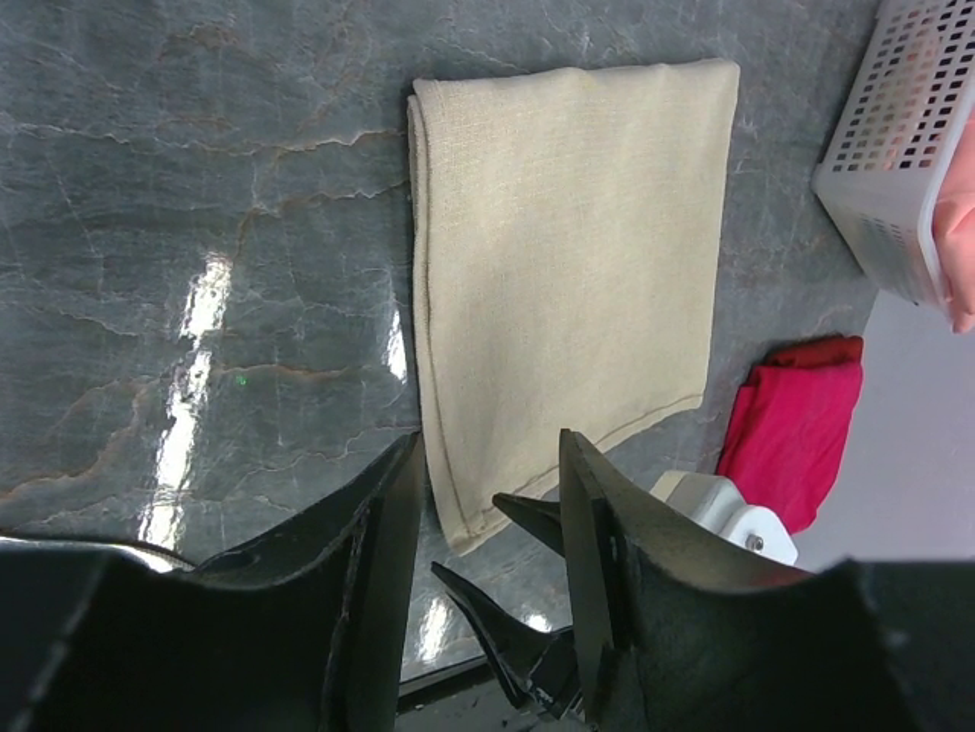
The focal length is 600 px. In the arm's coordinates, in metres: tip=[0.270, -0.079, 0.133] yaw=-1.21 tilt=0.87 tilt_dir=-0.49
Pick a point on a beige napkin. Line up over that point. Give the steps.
Beige napkin: at (570, 183)
Spot straight below the gripper: (280, 335)
Offset right in the picture ≈ 0.156 m
Offset up in the picture ≈ 0.052 m
Picture right, in the arm's axes = (cos(yaw), sin(yaw)) = (cos(-1.21), sin(-1.21)) = (0.353, -0.936)
Picture up, in the arm's axes = (-sin(yaw), cos(yaw)) = (0.936, 0.353)
Move = offset right · picture right + offset up · picture up = 0.156 · (0.353, -0.936) + 0.052 · (0.936, 0.353) = (0.104, -0.128) m
New position = tip + move = (0.270, -0.079) + (0.104, -0.128) = (0.374, -0.207) m
Length of the move = √(0.104² + (-0.128)²) = 0.165 m
Already lined up (within 0.02 m)? 0.165 ≥ 0.02, so no
